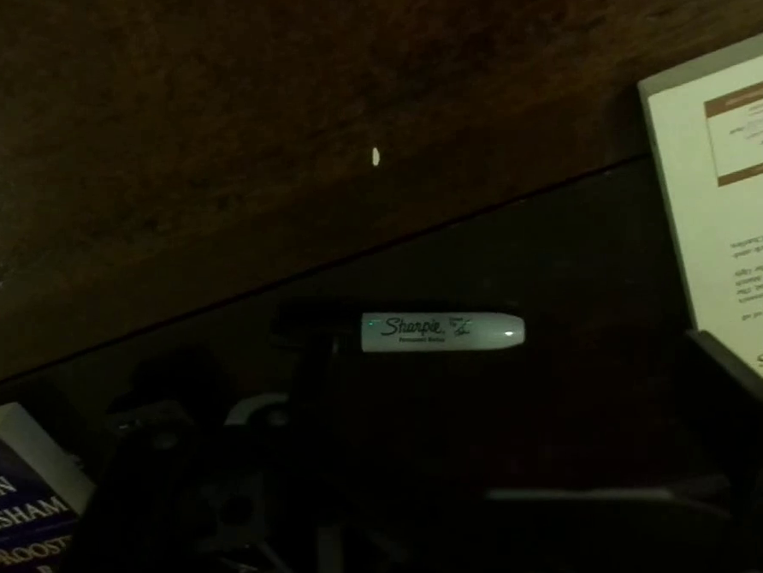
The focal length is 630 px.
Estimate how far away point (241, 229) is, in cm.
33.3
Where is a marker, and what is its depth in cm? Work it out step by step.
Location: (397, 332)
Edge pixels: (360, 332), (524, 332)
Size in the image = 524 - 360 = 164 px
Physical size ≈ 8.8 cm
Distance from the camera = focal length * physical size / size in the image = 630 * 8.8 / 164 = 33.8 cm
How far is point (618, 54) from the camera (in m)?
0.272
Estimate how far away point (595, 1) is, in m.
0.264
